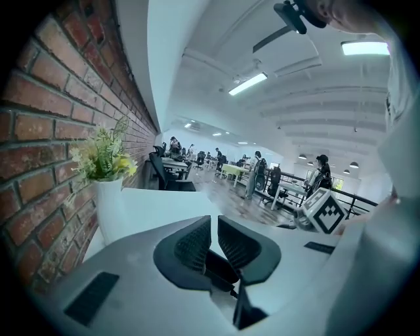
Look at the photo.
camera range to the point at (132,218) (cm) = 33
the point at (140,141) depth (from camera) (cm) = 102
far object the point at (227,80) vs the point at (292,201) = point at (292,201)
the point at (274,202) depth estimate (cm) = 224
the point at (215,215) distance from viewpoint (cm) = 53
